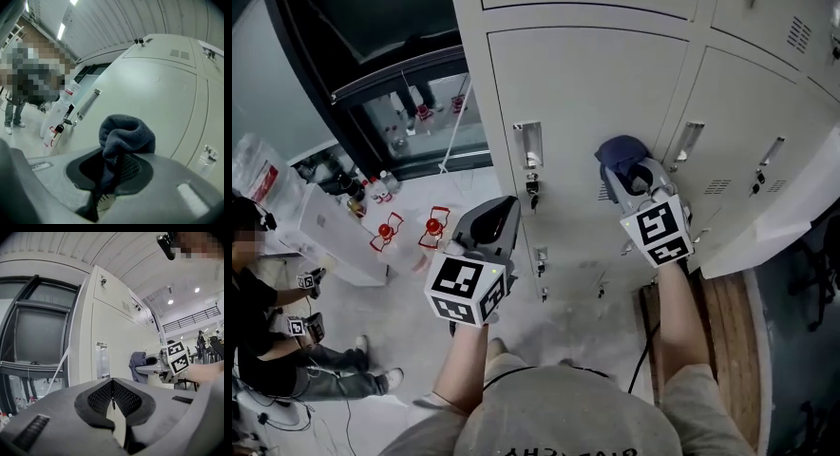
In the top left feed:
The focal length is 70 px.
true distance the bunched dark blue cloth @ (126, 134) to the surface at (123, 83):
13.7 centimetres
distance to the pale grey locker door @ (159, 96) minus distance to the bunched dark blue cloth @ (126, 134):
3.6 centimetres
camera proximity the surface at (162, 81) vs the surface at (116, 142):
the surface at (116, 142)
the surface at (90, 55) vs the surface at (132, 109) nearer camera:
the surface at (132, 109)
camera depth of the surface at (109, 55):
168.3 centimetres
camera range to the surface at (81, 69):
302.7 centimetres
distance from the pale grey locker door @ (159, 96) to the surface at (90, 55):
360.2 centimetres
